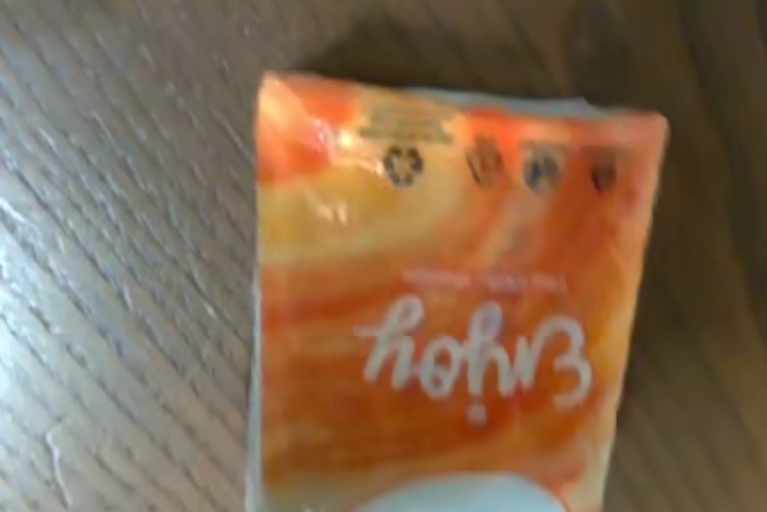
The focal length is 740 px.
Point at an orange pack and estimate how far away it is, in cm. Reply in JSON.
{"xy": [457, 204], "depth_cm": 9.0}
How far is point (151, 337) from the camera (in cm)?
11.8
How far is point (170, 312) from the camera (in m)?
0.12
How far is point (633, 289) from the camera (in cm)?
9.9
